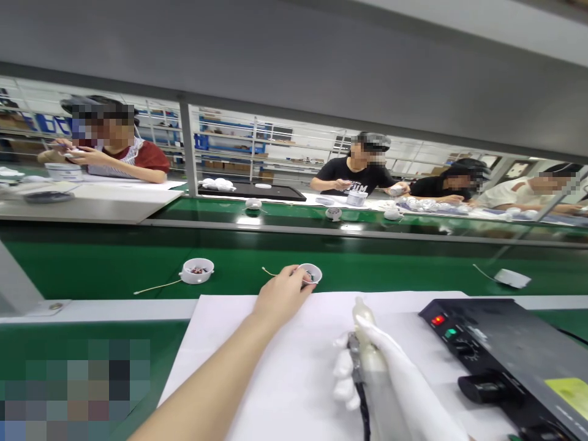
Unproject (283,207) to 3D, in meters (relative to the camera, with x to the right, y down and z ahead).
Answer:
(-0.048, -0.075, 0.871)

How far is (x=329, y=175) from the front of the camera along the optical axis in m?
1.246

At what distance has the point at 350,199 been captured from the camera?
1059mm

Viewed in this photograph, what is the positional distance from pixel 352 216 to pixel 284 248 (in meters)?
0.470

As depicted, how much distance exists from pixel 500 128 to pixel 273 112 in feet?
2.982

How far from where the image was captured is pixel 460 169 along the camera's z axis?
129.4 cm

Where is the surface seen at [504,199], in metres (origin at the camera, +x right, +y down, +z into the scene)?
(1.868, -0.244, 1.725)

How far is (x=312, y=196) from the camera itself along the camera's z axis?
1.051 metres

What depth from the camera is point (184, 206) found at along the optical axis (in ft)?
2.756

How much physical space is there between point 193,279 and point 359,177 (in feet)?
3.918

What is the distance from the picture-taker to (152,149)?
1042 millimetres

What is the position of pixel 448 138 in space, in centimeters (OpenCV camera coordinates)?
(65.4, -46.0, 81.8)

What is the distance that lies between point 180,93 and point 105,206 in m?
0.553

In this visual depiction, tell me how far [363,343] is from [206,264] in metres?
0.306

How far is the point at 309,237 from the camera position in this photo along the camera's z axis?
4.045 ft

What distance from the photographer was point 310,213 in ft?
2.794

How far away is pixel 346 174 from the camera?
4.091 ft
